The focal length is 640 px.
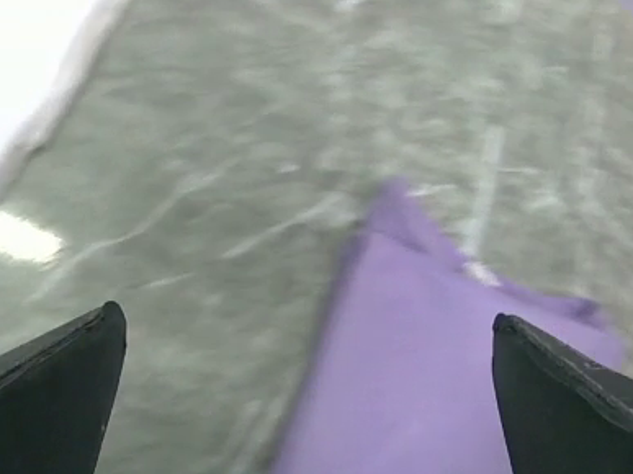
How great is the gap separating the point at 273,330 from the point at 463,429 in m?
0.14

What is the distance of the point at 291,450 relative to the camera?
0.37 m

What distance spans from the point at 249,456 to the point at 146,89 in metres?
0.21

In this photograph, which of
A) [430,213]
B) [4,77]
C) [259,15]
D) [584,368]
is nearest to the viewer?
[584,368]

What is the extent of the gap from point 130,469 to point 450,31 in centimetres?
35.1

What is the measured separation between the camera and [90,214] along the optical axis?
33.7 cm

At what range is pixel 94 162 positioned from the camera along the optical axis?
13.38 inches

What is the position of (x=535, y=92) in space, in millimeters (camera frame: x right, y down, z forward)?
(167, -110, 486)

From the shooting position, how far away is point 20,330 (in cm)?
31.7

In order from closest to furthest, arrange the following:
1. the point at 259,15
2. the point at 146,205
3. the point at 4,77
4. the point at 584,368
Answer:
the point at 584,368, the point at 4,77, the point at 146,205, the point at 259,15

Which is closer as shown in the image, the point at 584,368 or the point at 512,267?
the point at 584,368

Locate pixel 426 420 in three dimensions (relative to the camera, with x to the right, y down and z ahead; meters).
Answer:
(0.070, 0.118, 0.405)

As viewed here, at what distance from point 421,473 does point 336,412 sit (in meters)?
0.07

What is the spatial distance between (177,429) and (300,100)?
206 millimetres

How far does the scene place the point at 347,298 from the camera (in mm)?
393

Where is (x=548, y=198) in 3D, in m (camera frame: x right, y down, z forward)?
(0.177, -0.029, 0.482)

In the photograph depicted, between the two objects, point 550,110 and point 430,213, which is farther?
point 550,110

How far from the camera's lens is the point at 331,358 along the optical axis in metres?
0.39

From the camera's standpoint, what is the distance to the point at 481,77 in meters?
0.46

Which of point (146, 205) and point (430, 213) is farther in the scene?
point (430, 213)

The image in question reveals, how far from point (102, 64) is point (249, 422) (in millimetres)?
213

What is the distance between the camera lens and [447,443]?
0.41 metres

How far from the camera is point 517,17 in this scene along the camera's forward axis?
1.591 feet
